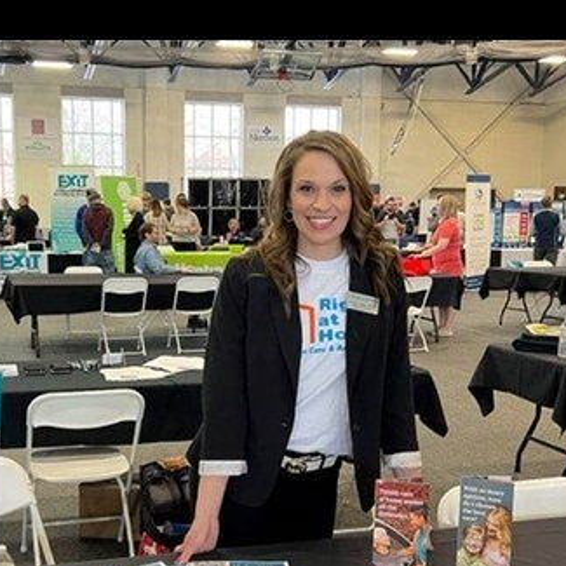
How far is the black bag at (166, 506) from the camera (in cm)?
293.8
